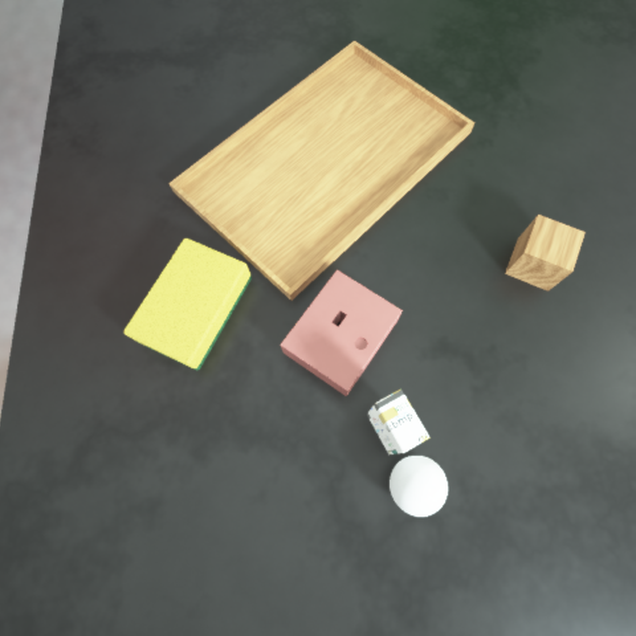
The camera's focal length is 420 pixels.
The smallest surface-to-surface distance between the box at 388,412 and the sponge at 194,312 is 148 millimetres.
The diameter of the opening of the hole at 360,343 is 11 millimetres.
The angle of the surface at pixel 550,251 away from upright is 90°.
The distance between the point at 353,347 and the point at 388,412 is 75 millimetres.
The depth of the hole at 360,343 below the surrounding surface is 3 millimetres.
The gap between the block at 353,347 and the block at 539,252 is 115 millimetres.
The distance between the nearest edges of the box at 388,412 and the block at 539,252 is 169 millimetres.
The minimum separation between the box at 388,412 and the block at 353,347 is 23 millimetres.
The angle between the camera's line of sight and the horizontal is 71°.
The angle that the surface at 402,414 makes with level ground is 0°.
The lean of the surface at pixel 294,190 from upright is 90°.
